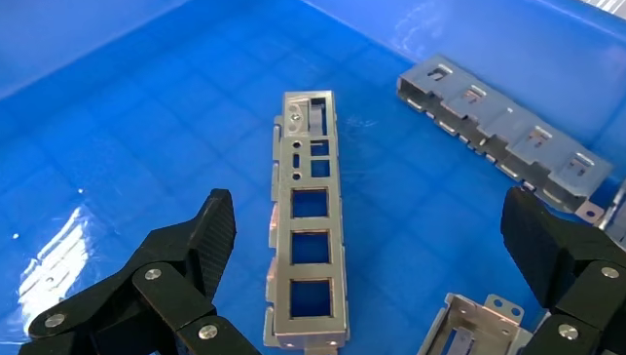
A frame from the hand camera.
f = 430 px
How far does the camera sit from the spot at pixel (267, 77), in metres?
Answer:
About 0.290 m.
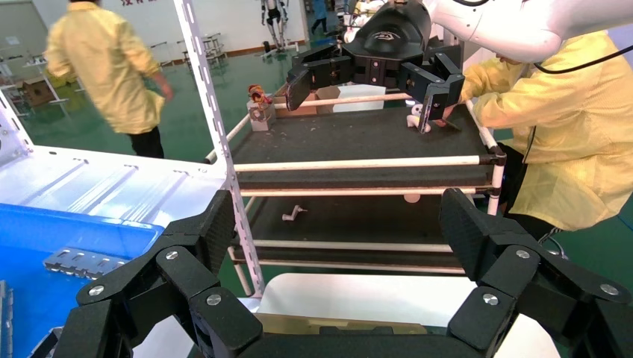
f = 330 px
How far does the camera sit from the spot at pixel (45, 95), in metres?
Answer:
About 5.385 m.
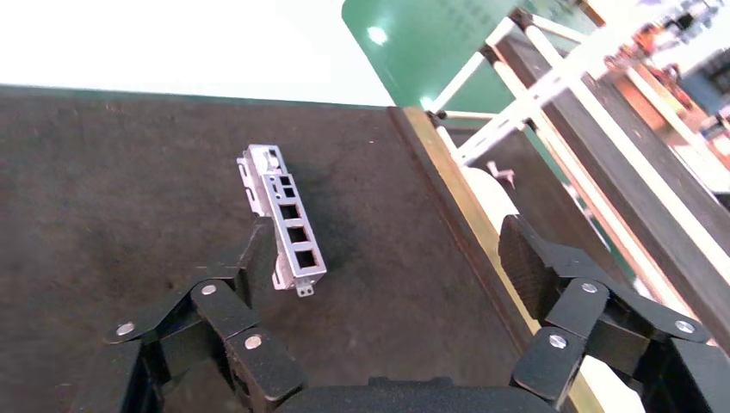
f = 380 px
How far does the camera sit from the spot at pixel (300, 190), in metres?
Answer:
About 0.352 m.
